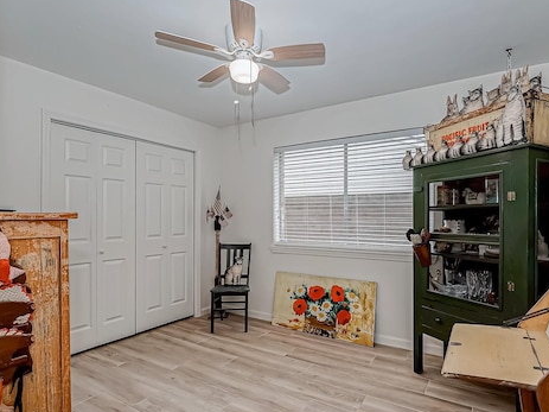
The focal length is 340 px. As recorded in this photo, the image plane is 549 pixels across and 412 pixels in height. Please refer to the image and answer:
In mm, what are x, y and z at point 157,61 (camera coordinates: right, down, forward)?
(-908, -1123, 2577)

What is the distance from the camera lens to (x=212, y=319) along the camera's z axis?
3569 mm

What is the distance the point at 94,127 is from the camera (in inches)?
124

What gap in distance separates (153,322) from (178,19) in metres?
3.09

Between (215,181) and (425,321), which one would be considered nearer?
(425,321)

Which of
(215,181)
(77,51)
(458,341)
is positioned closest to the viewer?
(458,341)

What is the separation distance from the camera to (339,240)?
12.0 ft

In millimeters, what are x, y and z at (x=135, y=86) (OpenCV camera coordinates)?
(-1285, -1115, 3098)

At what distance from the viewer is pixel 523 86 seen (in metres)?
1.99

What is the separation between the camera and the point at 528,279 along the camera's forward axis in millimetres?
1980

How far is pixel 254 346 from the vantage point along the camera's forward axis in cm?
329

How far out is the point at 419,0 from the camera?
71.6 inches

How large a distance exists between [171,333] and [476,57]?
3801 mm

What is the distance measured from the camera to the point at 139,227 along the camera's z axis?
363 centimetres

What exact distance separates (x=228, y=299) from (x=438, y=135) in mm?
3071

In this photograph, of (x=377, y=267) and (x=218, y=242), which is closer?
(x=377, y=267)

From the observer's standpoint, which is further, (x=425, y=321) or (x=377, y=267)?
(x=377, y=267)

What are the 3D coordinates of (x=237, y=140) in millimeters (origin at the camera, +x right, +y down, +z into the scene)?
(-476, -854, 4347)

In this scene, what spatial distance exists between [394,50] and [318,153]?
1.55 metres

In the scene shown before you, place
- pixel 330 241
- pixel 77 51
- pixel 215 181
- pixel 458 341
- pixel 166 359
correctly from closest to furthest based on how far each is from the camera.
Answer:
pixel 458 341 < pixel 77 51 < pixel 166 359 < pixel 330 241 < pixel 215 181

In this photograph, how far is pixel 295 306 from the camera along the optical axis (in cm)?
377

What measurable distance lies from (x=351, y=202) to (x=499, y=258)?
5.33 feet

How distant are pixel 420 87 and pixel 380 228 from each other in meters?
1.40
